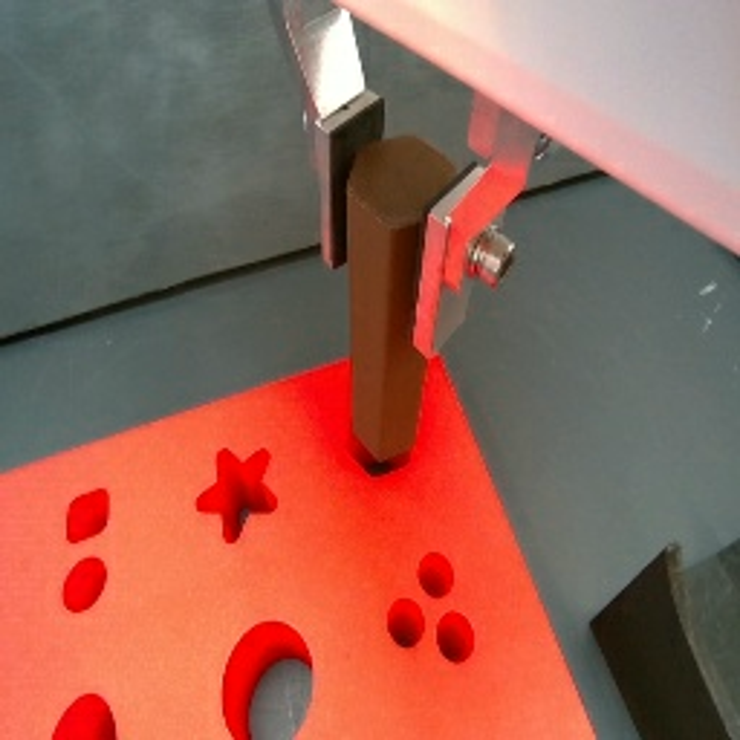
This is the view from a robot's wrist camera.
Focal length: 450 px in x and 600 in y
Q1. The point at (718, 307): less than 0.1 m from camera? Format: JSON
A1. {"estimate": false}

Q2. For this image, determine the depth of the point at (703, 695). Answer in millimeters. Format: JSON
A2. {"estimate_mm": 166}

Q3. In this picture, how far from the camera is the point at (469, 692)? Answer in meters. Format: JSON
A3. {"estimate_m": 0.171}

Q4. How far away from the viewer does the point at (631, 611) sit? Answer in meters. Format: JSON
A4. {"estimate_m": 0.196}

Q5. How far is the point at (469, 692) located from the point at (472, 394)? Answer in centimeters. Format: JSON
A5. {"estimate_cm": 15.2}

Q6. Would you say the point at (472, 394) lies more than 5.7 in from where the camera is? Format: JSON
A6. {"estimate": true}

